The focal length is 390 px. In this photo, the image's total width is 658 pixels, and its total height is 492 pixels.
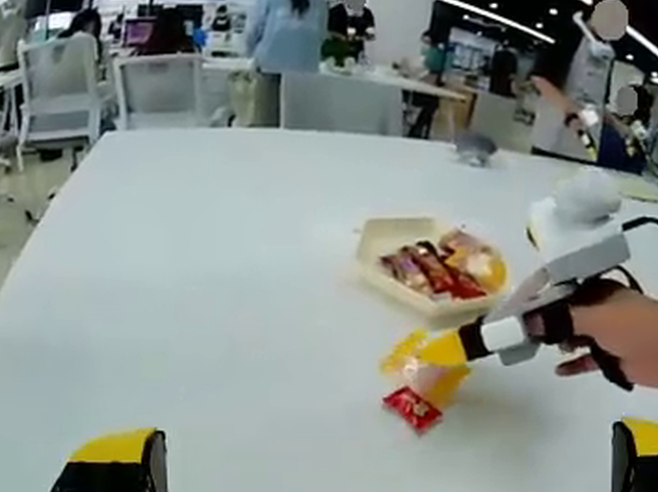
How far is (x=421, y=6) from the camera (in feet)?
16.25

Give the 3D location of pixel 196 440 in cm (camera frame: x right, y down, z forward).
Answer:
(-10.3, 14.4, 25.8)

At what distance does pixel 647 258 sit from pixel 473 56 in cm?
563.2

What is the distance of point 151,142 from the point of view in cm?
85.2

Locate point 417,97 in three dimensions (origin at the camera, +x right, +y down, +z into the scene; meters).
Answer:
(0.957, -1.675, 4.128)

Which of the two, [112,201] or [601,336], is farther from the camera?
[112,201]

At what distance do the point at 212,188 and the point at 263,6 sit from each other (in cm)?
199.1

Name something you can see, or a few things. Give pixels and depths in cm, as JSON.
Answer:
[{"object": "orange snack packet", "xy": [413, 364], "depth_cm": 32.4}, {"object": "white table", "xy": [188, 346], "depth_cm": 34.1}, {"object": "red packet", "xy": [413, 409], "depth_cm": 29.6}, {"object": "beige tray", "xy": [385, 275], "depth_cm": 43.5}]

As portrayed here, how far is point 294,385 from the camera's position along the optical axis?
321mm

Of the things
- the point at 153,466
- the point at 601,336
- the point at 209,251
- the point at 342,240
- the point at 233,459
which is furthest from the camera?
the point at 342,240

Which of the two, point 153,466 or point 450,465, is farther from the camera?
point 450,465

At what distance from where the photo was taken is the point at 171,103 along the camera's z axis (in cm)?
170.0

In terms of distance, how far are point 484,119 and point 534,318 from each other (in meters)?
5.04

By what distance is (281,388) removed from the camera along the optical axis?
1.036 ft

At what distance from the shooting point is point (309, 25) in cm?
213.8

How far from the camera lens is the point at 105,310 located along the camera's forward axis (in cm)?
36.1

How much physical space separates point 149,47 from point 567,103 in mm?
1979

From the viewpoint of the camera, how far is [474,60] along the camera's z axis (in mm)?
5258
